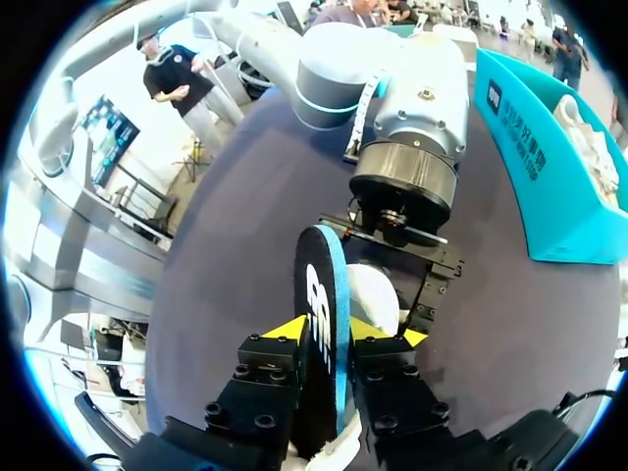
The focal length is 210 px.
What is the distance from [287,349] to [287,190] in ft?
0.900

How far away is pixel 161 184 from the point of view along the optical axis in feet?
6.765

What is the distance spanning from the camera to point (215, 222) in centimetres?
34.7

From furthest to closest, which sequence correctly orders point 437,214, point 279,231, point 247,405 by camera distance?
point 279,231 > point 437,214 > point 247,405

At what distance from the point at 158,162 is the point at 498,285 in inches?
123.29

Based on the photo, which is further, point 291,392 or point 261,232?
point 261,232

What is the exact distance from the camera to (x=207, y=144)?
146.7cm

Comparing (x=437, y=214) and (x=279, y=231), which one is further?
(x=279, y=231)

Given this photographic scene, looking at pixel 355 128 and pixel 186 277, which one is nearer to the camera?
pixel 355 128

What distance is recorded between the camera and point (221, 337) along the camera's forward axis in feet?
0.808

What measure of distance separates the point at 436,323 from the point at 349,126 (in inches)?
13.82

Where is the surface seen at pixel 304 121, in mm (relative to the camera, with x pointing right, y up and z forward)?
(-36, 185, 279)

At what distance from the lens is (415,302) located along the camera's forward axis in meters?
0.159

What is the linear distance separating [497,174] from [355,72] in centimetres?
24.2

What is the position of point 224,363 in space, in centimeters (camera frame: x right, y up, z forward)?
(-14.6, -17.2, 22.7)

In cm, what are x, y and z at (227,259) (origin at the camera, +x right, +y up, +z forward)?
(-15.9, -2.9, 29.9)

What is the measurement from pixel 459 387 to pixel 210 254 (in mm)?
403

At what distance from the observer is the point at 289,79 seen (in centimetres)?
22.6

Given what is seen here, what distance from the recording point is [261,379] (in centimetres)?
6.6

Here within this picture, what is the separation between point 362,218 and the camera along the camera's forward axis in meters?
0.180

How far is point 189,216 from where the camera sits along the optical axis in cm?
39.2

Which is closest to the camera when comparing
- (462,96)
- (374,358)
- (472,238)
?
(374,358)

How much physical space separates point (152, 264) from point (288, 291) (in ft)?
2.267
